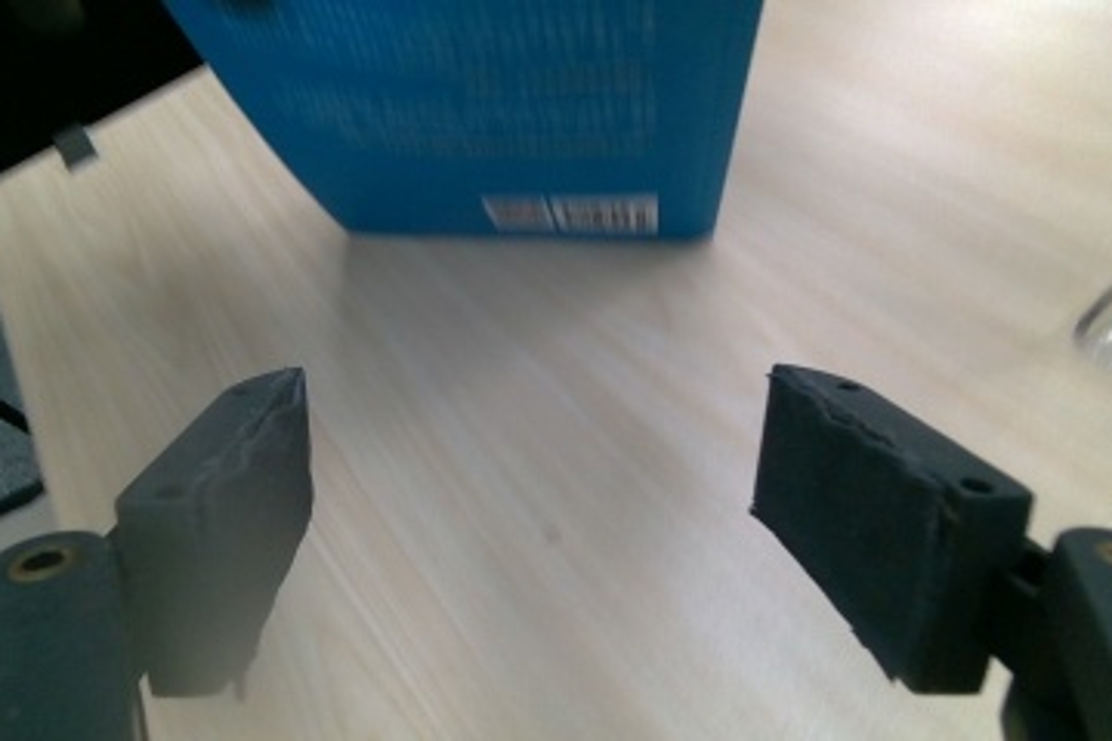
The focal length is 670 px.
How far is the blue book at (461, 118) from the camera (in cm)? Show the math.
True size ≈ 17.7 cm
Edges: (251, 118), (736, 118)
Size in pixels = 736 - 251 = 485 px
Depth = focal length · true size / size in pixels = 670 · 17.7 / 485 = 24.5 cm
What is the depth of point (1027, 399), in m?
0.219
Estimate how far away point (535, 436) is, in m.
0.249
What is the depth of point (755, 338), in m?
0.253
